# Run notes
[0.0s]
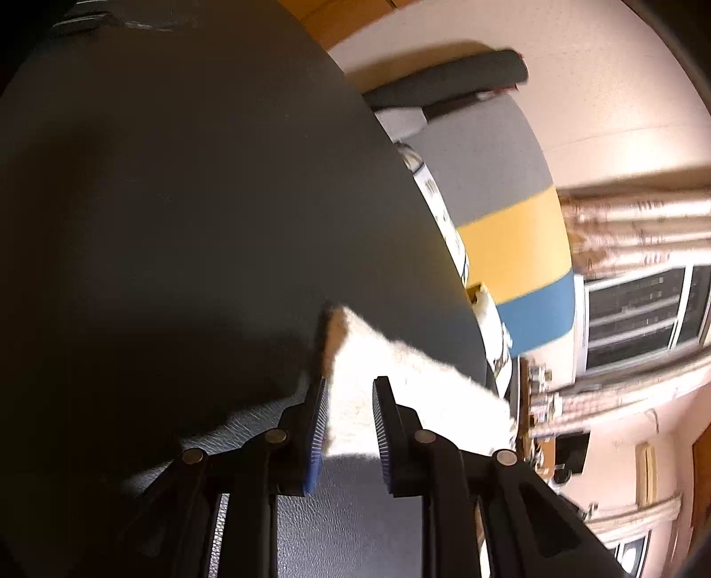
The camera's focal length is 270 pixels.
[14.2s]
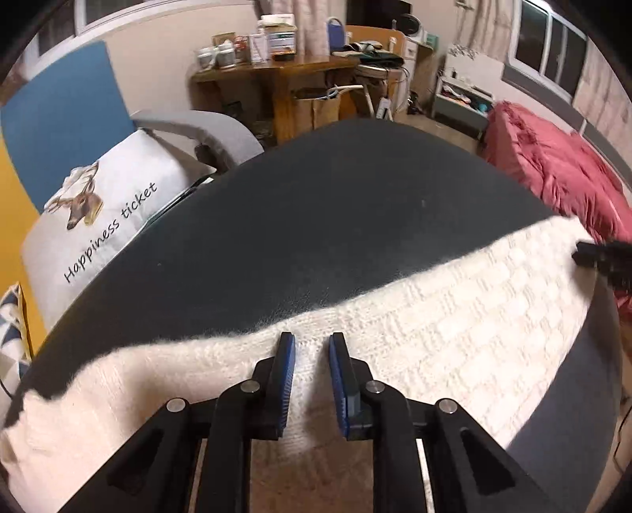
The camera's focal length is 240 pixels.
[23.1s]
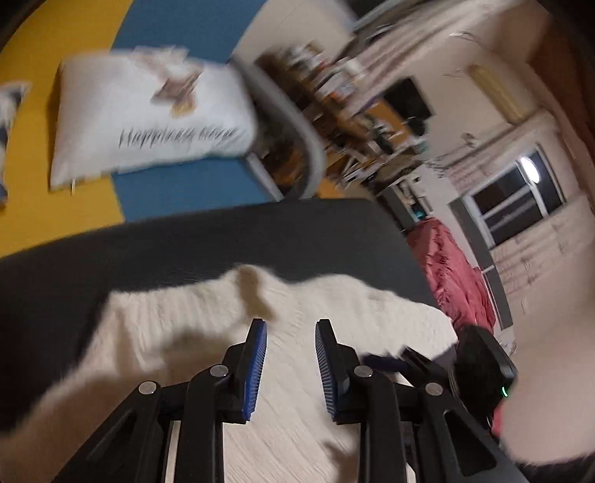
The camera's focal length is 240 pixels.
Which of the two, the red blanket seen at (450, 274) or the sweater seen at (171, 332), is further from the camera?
red blanket

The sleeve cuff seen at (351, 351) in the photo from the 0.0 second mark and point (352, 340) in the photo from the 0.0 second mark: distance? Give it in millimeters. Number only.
7

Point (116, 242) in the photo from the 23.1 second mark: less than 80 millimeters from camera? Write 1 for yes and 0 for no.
0

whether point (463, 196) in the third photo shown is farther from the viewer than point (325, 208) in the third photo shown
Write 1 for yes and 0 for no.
1

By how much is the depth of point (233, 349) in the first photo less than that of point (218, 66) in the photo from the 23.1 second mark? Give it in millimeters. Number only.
395

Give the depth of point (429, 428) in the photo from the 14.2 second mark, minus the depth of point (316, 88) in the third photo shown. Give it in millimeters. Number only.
-846

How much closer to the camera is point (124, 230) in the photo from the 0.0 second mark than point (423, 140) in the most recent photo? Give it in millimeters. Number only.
2160

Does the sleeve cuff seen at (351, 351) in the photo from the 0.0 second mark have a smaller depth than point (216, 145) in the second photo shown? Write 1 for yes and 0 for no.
1

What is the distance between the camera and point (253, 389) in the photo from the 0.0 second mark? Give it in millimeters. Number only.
112

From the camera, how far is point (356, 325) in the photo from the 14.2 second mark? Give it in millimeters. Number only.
128

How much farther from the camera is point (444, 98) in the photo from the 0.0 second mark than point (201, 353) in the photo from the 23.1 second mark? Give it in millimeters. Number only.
523

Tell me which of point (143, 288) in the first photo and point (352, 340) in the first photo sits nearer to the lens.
point (143, 288) in the first photo

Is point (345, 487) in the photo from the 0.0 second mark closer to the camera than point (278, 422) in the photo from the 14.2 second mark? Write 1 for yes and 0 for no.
0

